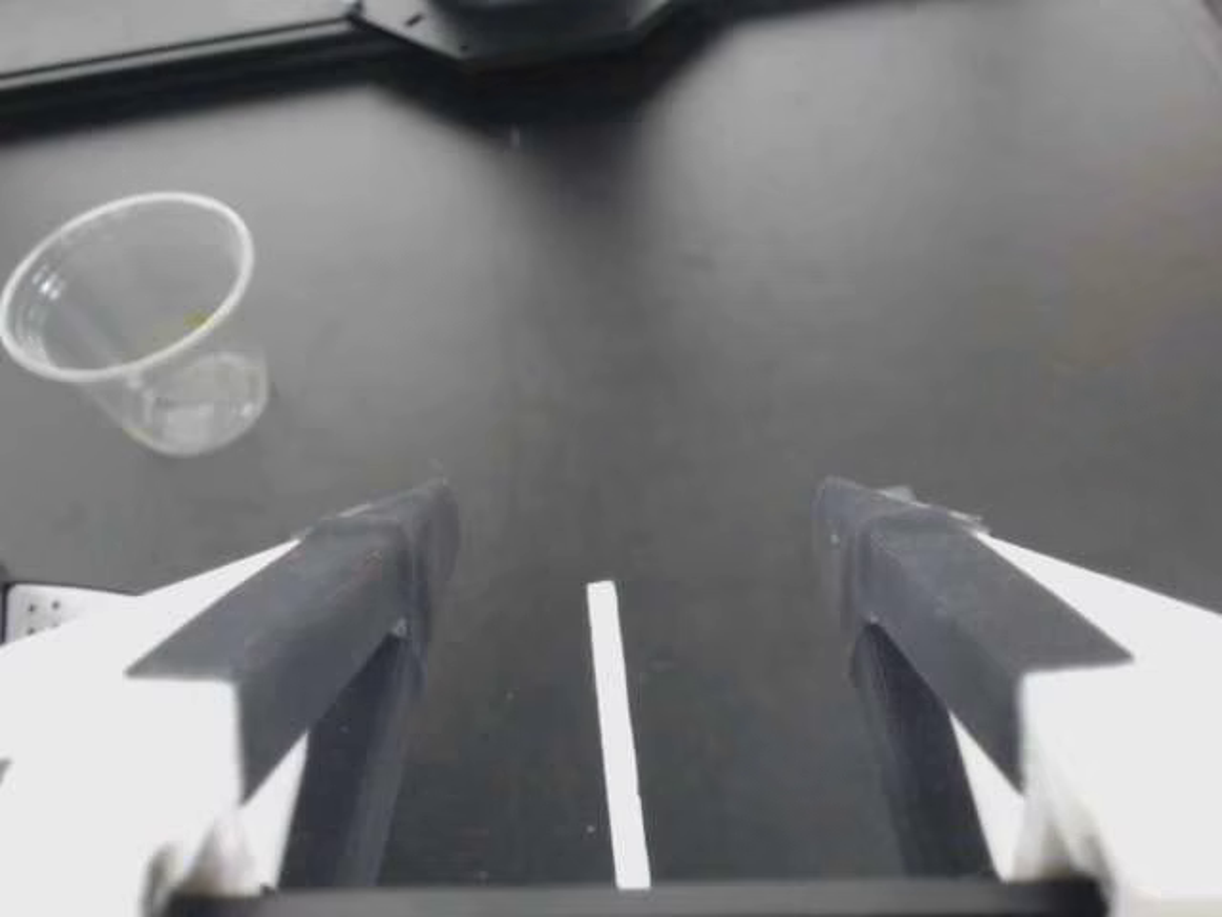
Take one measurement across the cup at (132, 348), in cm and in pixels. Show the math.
Actual size ≈ 9.2 cm
Edges: (116, 201), (143, 444)
Apparent size = √((143 - 116)² + (444 - 201)²) = 244 px
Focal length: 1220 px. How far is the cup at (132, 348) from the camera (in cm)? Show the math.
Distance = focal length · actual size / apparent size = 1220 · 9.2 / 244 = 46.0 cm
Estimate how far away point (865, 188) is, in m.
0.514
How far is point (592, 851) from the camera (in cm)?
36.5
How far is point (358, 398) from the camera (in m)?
0.474
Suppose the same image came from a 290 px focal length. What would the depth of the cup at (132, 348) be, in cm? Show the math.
Distance = focal length · actual size / apparent size = 290 · 9.2 / 244 = 10.9 cm
